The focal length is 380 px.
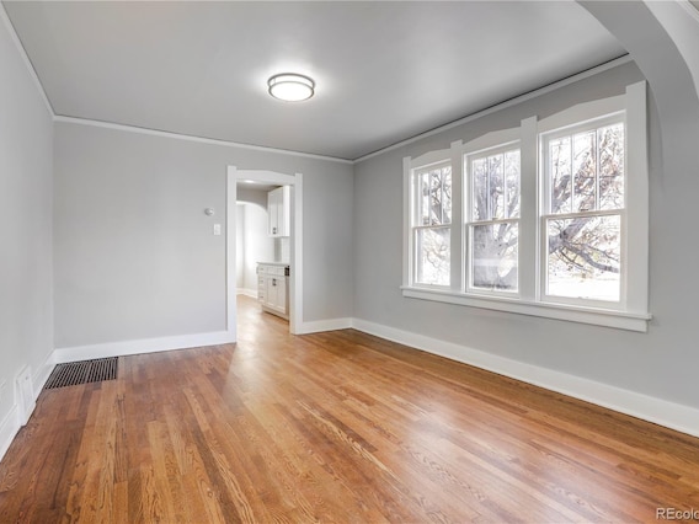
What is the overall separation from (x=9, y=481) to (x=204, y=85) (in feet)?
9.59

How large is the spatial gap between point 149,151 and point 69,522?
3791mm

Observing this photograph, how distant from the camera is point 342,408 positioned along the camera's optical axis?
2781mm

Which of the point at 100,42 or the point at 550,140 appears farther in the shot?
the point at 550,140

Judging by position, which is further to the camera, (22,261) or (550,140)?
(550,140)

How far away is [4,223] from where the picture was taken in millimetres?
2208

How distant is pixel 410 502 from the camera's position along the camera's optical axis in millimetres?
1736

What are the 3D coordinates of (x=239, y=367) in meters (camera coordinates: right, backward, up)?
(-1.12, -3.78, -1.06)

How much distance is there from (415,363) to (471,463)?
1.87 m

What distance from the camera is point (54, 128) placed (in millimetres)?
3829

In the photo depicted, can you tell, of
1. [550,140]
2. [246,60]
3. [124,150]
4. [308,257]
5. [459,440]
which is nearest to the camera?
[459,440]

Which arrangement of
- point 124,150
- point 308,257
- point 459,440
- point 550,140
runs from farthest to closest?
point 308,257
point 124,150
point 550,140
point 459,440

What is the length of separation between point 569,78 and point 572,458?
278 centimetres

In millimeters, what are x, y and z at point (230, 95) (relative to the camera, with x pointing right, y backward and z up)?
(-1060, -3325, 1484)

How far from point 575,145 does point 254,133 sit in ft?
10.8

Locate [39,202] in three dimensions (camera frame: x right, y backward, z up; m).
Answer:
(-2.71, -3.24, 0.52)

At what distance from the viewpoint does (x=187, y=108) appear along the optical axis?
364 cm

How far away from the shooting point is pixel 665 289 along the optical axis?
101 inches

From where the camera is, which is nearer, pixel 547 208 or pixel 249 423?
pixel 249 423

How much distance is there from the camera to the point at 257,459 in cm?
209

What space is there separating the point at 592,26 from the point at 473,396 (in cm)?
268

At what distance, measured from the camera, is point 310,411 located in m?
2.73

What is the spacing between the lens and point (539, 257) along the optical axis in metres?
3.30
